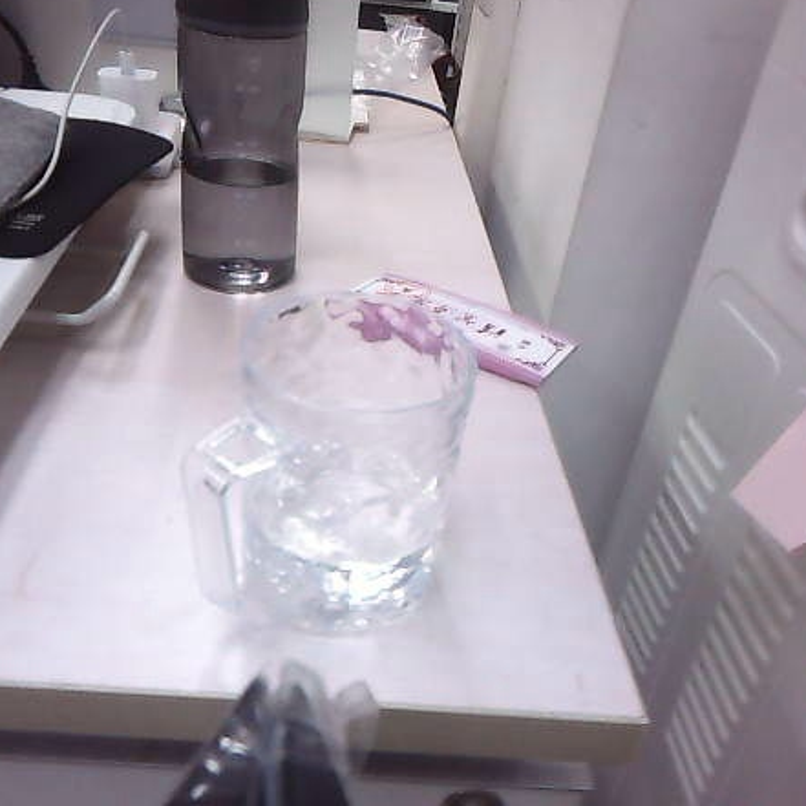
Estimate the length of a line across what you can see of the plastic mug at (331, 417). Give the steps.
True size ≈ 12.3 cm
Endpoints: (285, 626), (360, 290)
Size in the image = √((360 − 285)² + (626 − 290)²) = 344 px
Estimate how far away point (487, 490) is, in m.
0.366
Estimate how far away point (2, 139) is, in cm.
45.8
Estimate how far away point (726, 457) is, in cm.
44.2
